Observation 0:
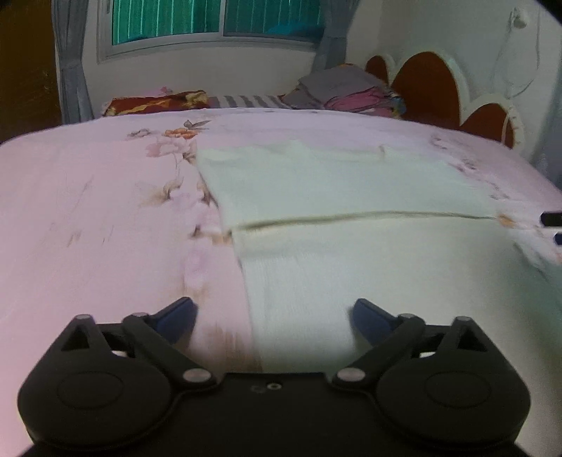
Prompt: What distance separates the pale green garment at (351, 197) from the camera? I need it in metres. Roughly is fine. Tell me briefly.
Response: Depth: 0.27 meters.

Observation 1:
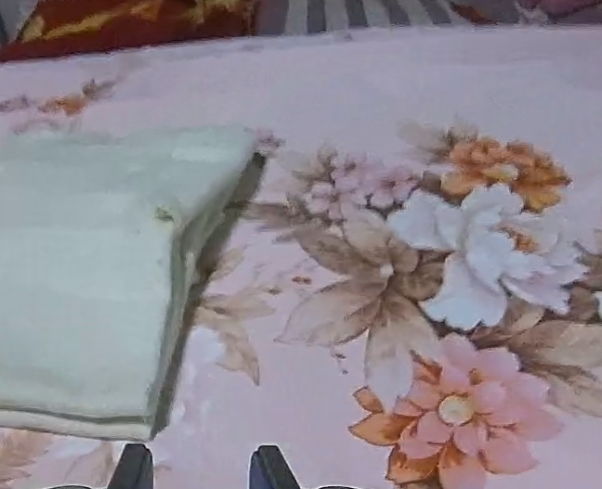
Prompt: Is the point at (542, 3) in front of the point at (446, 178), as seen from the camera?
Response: Nope

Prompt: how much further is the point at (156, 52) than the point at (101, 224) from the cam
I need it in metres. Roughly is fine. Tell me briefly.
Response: 0.34 meters.

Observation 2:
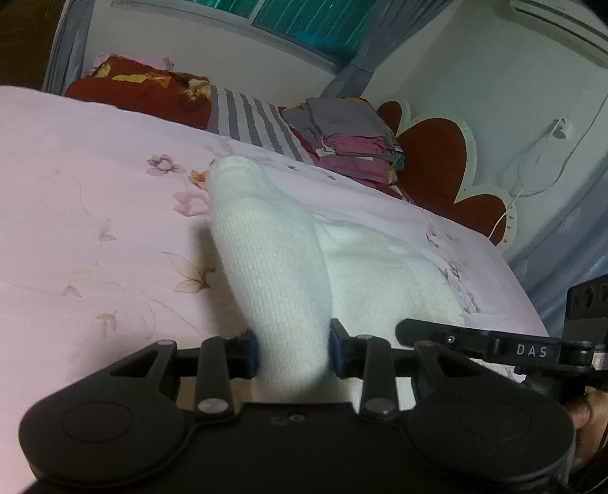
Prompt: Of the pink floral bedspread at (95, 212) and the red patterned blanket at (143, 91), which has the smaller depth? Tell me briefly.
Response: The pink floral bedspread, it seems.

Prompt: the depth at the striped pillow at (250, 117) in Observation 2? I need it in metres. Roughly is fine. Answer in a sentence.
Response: The depth is 1.39 meters.

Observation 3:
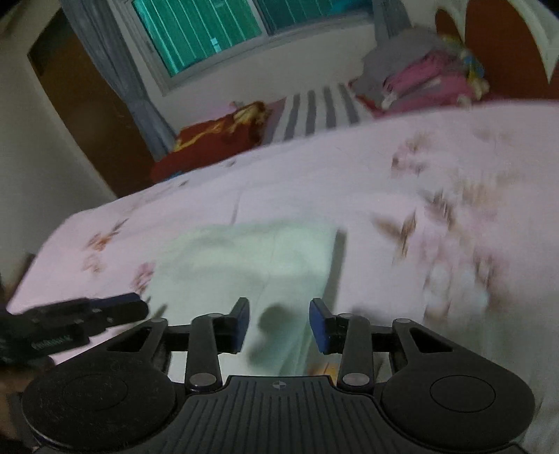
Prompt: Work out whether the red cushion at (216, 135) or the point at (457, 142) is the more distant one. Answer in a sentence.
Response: The red cushion at (216, 135), it's more distant.

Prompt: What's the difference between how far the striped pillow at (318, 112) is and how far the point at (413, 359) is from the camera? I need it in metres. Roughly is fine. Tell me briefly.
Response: Roughly 1.18 meters farther from the camera.

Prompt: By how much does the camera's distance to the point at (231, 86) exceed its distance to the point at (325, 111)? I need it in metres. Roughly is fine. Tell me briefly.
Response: Roughly 0.41 meters.

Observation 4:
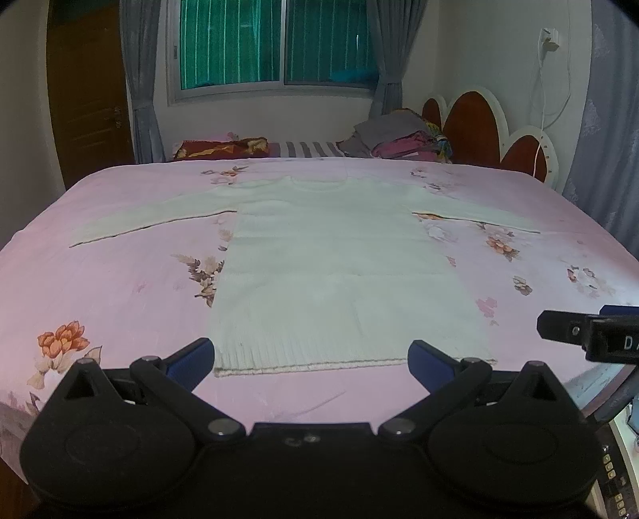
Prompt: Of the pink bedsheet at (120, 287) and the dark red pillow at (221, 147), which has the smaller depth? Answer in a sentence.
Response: It looks like the pink bedsheet is nearer.

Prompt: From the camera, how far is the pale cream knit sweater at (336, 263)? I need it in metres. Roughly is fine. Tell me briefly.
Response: 0.47 meters, roughly.

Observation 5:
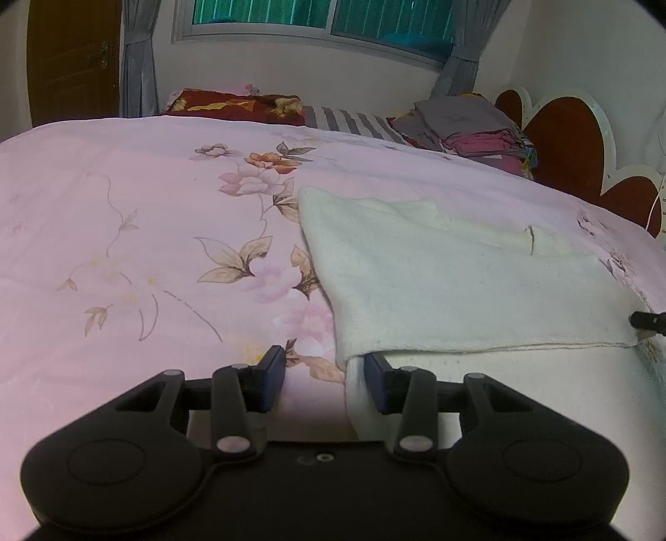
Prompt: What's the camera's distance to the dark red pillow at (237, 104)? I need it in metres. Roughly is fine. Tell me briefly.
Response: Looks like 1.09 meters.

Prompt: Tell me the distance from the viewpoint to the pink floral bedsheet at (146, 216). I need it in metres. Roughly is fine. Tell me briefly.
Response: 0.21 meters or so.

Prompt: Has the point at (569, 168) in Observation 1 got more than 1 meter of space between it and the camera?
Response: Nope

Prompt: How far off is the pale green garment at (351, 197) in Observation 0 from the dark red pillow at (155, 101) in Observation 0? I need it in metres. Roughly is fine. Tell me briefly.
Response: Best guess: 1.33 meters.

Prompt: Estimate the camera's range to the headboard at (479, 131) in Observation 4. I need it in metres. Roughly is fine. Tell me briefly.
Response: Somewhere near 1.47 meters.

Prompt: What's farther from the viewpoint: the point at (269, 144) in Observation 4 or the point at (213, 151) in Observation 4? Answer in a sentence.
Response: The point at (269, 144) in Observation 4 is the more distant one.

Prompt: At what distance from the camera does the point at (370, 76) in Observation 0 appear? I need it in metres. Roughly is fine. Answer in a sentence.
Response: Its depth is about 1.39 meters.

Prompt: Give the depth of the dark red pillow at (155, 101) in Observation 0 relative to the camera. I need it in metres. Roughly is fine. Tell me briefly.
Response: Around 1.15 meters.

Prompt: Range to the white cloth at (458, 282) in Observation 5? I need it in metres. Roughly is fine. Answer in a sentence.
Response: The depth is 0.22 meters.

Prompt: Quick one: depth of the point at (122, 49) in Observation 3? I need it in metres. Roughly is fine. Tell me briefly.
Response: Approximately 1.29 meters.

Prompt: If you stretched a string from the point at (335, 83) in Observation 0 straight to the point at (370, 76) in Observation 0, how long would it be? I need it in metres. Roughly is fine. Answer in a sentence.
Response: It's about 0.25 meters.

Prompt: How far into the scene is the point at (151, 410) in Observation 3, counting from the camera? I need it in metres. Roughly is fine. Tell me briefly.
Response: Around 0.04 meters.

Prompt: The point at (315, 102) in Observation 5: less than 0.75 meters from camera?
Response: Nope

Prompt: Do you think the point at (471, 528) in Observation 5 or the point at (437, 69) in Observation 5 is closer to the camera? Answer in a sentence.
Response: The point at (471, 528) in Observation 5 is the nearer one.

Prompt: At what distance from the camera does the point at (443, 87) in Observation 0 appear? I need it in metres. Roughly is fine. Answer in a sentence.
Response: It's 1.10 meters away.

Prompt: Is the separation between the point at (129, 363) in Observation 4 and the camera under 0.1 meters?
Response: Nope

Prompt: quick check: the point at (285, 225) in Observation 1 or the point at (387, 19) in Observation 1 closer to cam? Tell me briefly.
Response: Looks like the point at (285, 225) in Observation 1.

